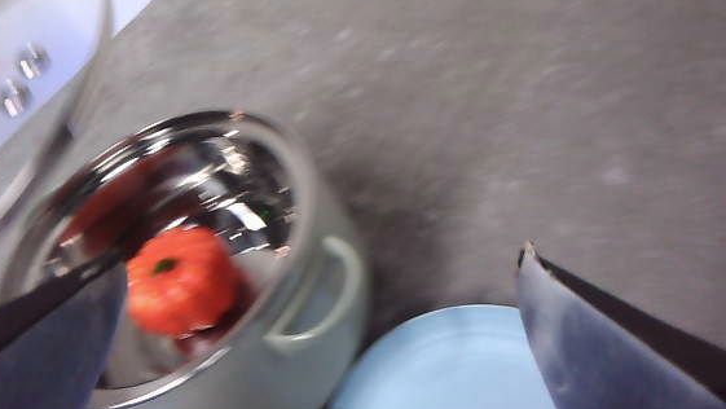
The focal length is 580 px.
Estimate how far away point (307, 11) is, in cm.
78.8
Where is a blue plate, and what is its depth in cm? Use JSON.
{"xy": [454, 394], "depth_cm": 38.7}
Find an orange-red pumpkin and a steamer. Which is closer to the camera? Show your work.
Orange-red pumpkin: at (180, 280), depth ~ 39.8 cm
Steamer: at (306, 368), depth ~ 35.6 cm
Comparison: 35.6 < 39.8
Closer to the camera: steamer
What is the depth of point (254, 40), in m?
0.79
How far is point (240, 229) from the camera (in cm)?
50.8
